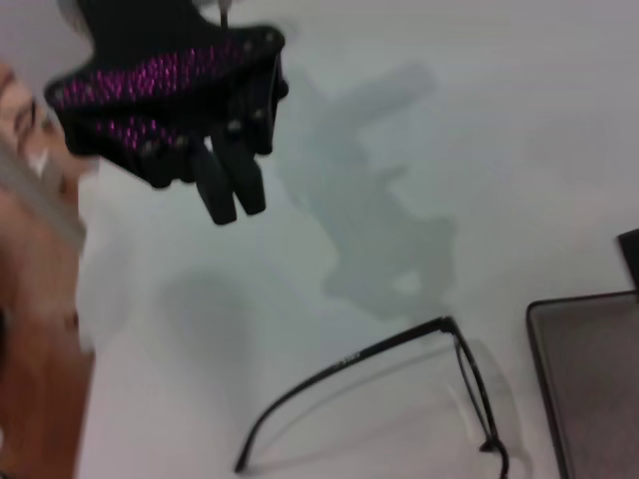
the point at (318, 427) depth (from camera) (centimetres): 35
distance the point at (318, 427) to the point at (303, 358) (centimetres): 4
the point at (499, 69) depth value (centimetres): 49
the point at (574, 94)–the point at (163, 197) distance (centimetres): 32
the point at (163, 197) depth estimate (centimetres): 48
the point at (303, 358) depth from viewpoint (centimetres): 37
